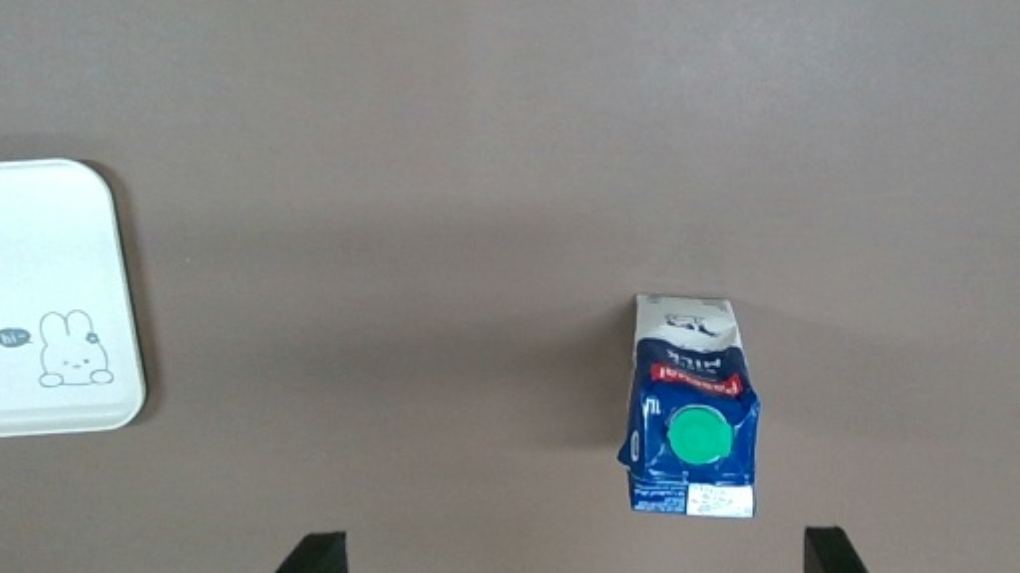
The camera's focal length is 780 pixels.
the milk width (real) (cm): 7
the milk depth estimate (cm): 43
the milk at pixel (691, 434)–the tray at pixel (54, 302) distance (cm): 53
